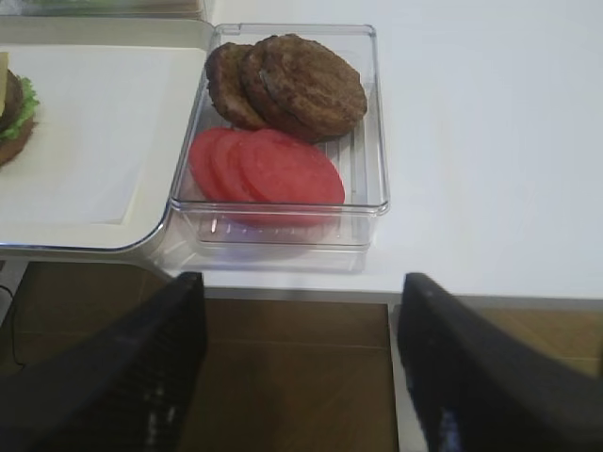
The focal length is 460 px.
forward fingertip travel left to the cheese - 28 centimetres
lateral gap from the fingertips to the cheese - 23 centimetres left
